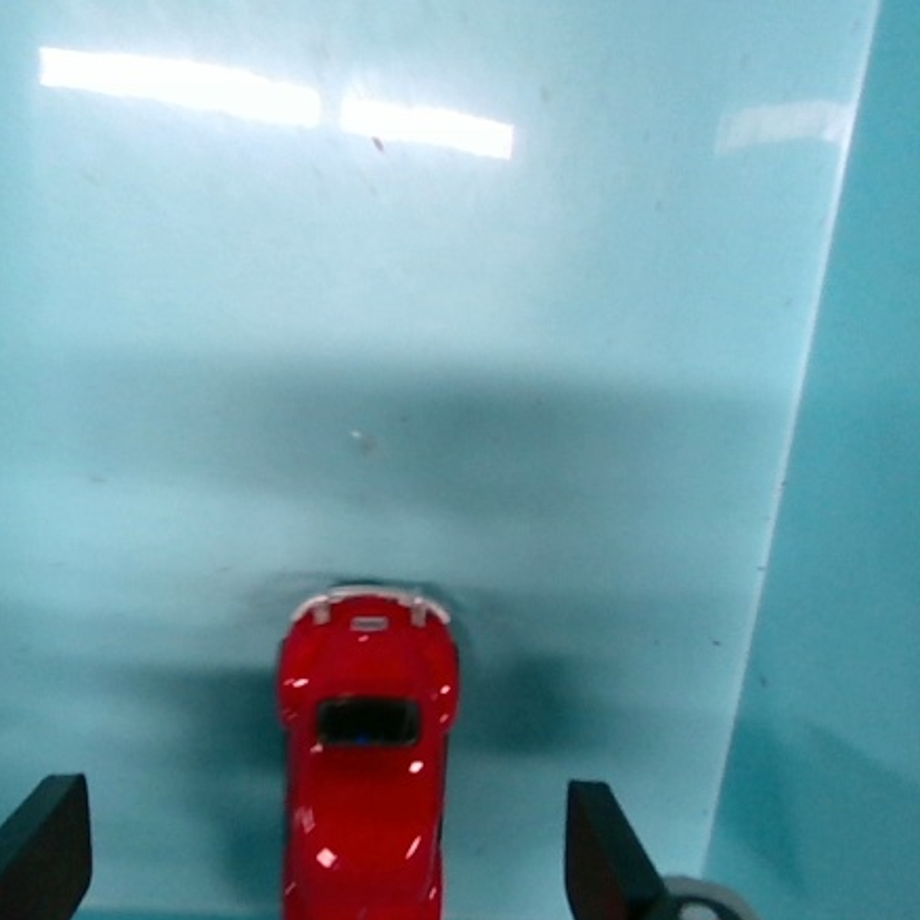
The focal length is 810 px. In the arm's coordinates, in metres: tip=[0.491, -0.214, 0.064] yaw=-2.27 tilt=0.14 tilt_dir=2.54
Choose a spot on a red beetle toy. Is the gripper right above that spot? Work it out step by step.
Red beetle toy: at (363, 793)
Going straight down, the gripper lands at: (339, 730)
Error right in the image ≈ 0.005 m
Error up in the image ≈ -0.015 m
Image right, in the arm's axes = (cos(yaw), sin(yaw)) = (cos(-2.27), sin(-2.27)) = (-0.644, -0.765)
Image up, in the arm's axes = (-sin(yaw), cos(yaw)) = (0.765, -0.644)
Move = error right × image right + error up × image up = 0.005 × (-0.644, -0.765) + (-0.015) × (0.765, -0.644) = (-0.015, 0.006) m
Goal = tip + move = (0.491, -0.214) + (-0.015, 0.006) = (0.476, -0.208) m
Distance to move = √((-0.015)² + 0.006²) = 0.016 m
Lined up (within 0.02 m)? 0.016 < 0.02, so yes
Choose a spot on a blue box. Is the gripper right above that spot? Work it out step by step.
Blue box: at (342, 336)
Going straight down, the gripper lands at: (339, 730)
Error right in the image ≈ 0.001 m
Error up in the image ≈ 0.089 m
Image right, in the arm's axes = (cos(yaw), sin(yaw)) = (cos(-2.27), sin(-2.27)) = (-0.644, -0.765)
Image up, in the arm's axes = (-sin(yaw), cos(yaw)) = (0.765, -0.644)
Move = error right × image right + error up × image up = 0.001 × (-0.644, -0.765) + 0.089 × (0.765, -0.644) = (0.067, -0.058) m
Goal = tip + move = (0.491, -0.214) + (0.067, -0.058) = (0.558, -0.272) m
Distance to move = √(0.067² + (-0.058)²) = 0.089 m
Lined up (within 0.02 m)? 0.089 ≥ 0.02, so no
